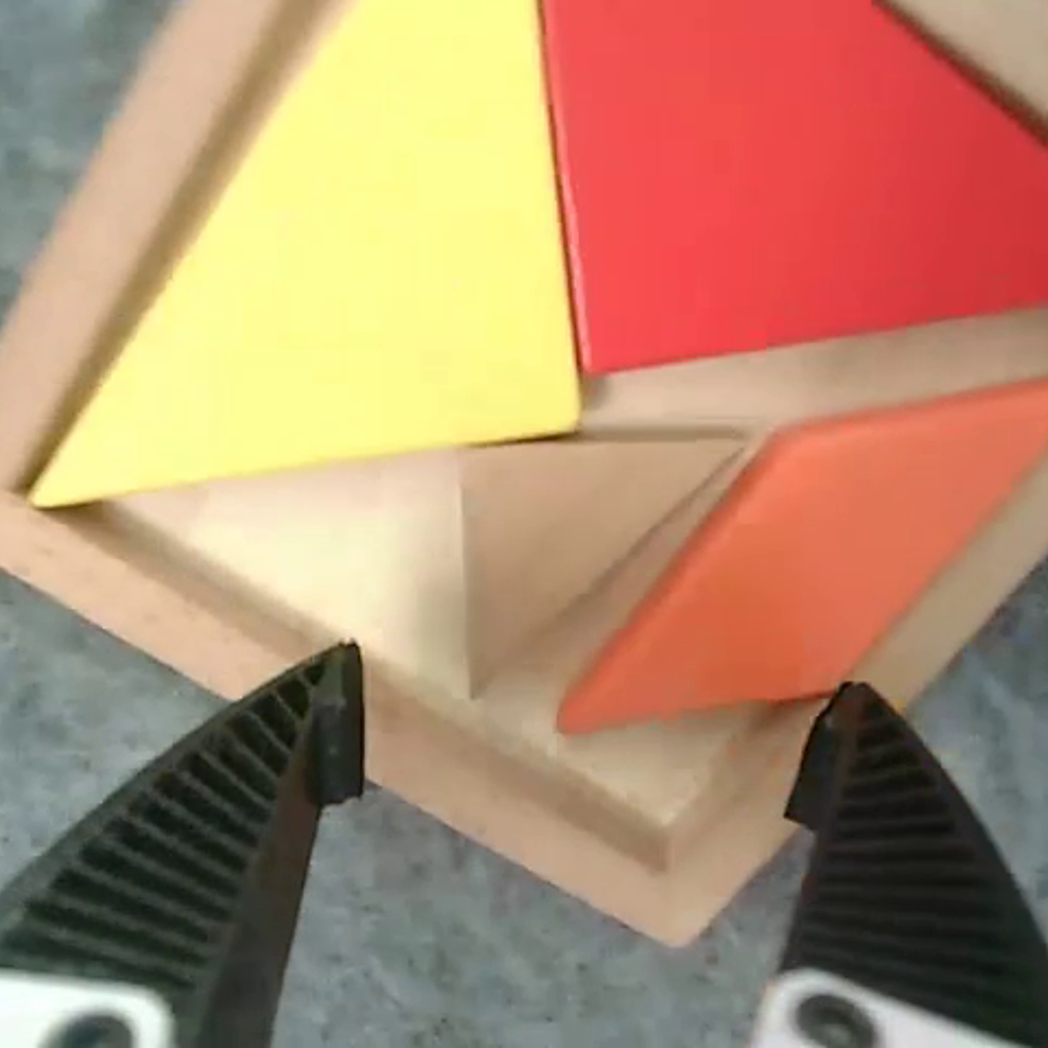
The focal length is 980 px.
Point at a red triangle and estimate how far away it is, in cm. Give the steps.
Pixel: (789, 177)
Edge pixels: (563, 189), (1029, 132)
Apparent size = √((1029 - 563)² + (189 - 132)²) = 469 px
Actual size ≈ 5.1 cm
Depth = focal length × actual size / apparent size = 980 × 5.1 / 469 = 10.7 cm
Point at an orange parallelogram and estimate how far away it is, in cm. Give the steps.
Pixel: (811, 549)
Edge pixels: (738, 477), (894, 620)
Apparent size = √((894 - 738)² + (620 - 477)²) = 212 px
Actual size ≈ 2.7 cm
Depth = focal length × actual size / apparent size = 980 × 2.7 / 212 = 12.5 cm
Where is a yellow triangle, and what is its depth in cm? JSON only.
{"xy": [376, 287], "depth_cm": 11.5}
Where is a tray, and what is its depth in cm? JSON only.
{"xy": [49, 553], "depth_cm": 12.4}
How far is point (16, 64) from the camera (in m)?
0.12
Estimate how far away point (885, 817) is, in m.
0.10
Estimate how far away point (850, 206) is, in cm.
11.0
